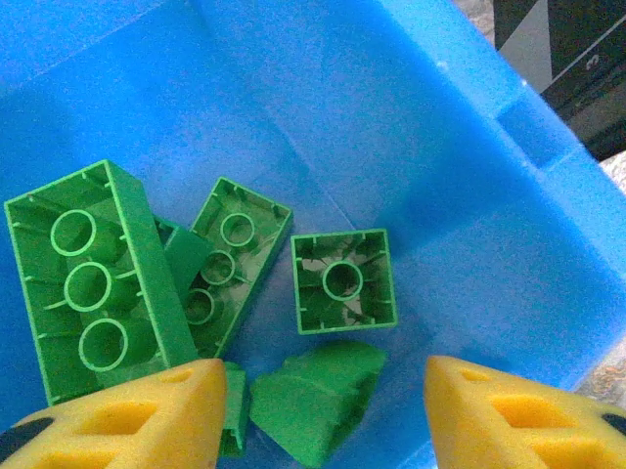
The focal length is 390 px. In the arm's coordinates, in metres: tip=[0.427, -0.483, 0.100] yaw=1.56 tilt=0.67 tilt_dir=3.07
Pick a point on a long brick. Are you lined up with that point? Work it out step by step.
Long brick: pixel (93, 283)
Spot straight below the gripper: (321, 373)
Error right in the image ≈ -0.062 m
Error up in the image ≈ 0.023 m
Image right, in the arm's axes = (cos(yaw), sin(yaw)) = (cos(1.56), sin(1.56)) = (0.011, 1.000)
Image up, in the arm's axes = (-sin(yaw), cos(yaw)) = (-1.000, 0.011)
Move = error right × image right + error up × image up = -0.062 × (0.011, 1.000) + 0.023 × (-1.000, 0.011) = (-0.024, -0.062) m
New position = tip + move = (0.427, -0.483) + (-0.024, -0.062) = (0.403, -0.545) m
Distance to move = √((-0.024)² + (-0.062)²) = 0.066 m
Lined up (within 0.02 m)? 0.066 ≥ 0.02, so no
